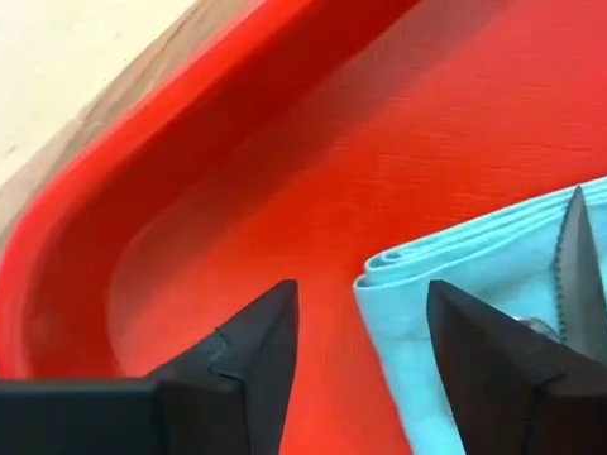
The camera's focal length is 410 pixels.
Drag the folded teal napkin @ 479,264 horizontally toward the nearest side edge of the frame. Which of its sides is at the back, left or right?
left
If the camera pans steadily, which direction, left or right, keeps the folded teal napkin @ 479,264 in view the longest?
right
